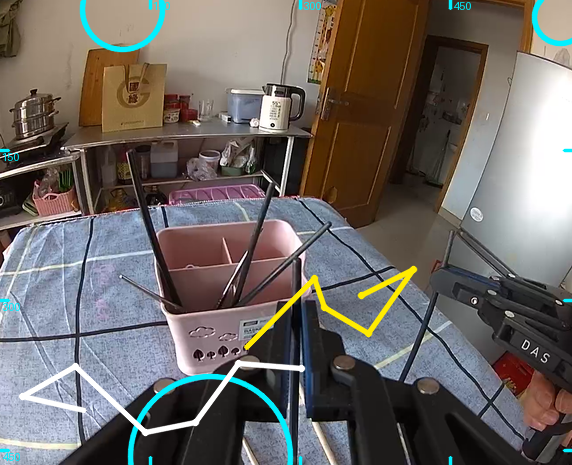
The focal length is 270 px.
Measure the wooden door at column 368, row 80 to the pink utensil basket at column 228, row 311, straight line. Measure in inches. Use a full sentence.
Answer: The segment joining the wooden door at column 368, row 80 and the pink utensil basket at column 228, row 311 has a length of 60.3 inches.
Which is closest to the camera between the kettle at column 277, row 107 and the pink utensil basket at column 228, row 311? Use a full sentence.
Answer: Of the kettle at column 277, row 107 and the pink utensil basket at column 228, row 311, nearest the camera position is the pink utensil basket.
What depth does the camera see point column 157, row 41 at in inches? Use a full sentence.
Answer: The range from the camera to point column 157, row 41 is 42.3 inches.
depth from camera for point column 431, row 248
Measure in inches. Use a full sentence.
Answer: The distance between the lens and point column 431, row 248 is 80.4 inches.
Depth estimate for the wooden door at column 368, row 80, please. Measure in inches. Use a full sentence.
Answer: Relative to the camera, the wooden door at column 368, row 80 sits at a depth of 52.2 inches.
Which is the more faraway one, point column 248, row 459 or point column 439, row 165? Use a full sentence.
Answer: Of the pair point column 248, row 459 and point column 439, row 165, the one farther out is point column 439, row 165.
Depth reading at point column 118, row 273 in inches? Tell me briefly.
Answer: The depth of point column 118, row 273 is 14.7 inches.
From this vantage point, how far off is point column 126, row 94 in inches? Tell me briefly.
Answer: Point column 126, row 94 sits 38.2 inches from the camera.
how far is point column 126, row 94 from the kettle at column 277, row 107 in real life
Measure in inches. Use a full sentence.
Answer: distance from the kettle at column 277, row 107 to point column 126, row 94 is roughly 28.4 inches
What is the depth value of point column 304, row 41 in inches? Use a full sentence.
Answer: Measured from the camera, point column 304, row 41 is 56.3 inches away.
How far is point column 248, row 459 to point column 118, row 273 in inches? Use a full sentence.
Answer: A string stretched from point column 248, row 459 to point column 118, row 273 would measure 13.0 inches.
